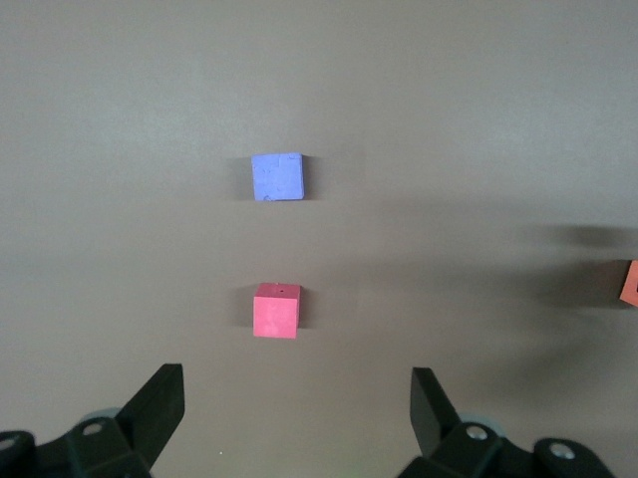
the pinkish-red block at (x=275, y=306) physical width: 6.2 cm.
measured depth of the pinkish-red block at (x=275, y=306): 52.7 cm.
the purple-blue block at (x=277, y=173) breadth: 6.2 cm.
